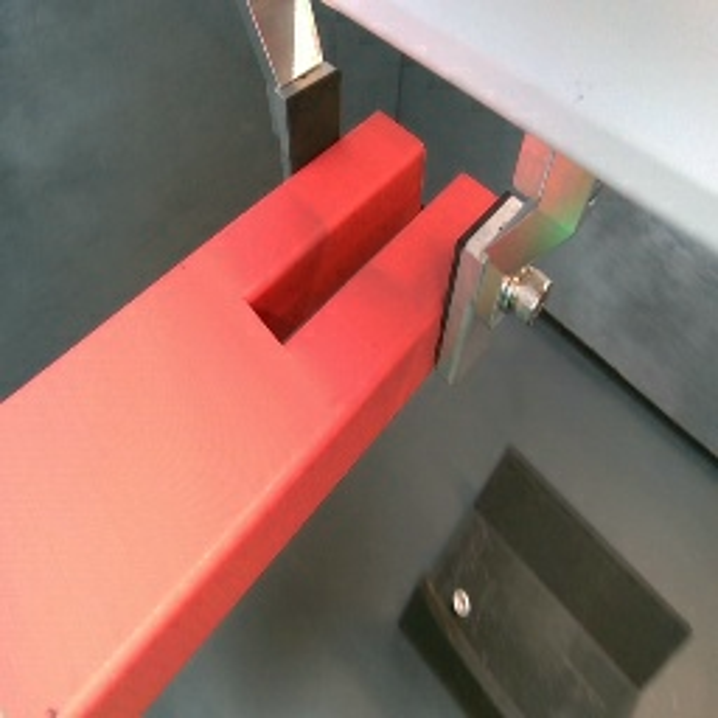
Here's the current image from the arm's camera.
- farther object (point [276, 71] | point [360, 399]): point [276, 71]
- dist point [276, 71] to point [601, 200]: 30.8 cm
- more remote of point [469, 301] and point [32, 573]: point [469, 301]
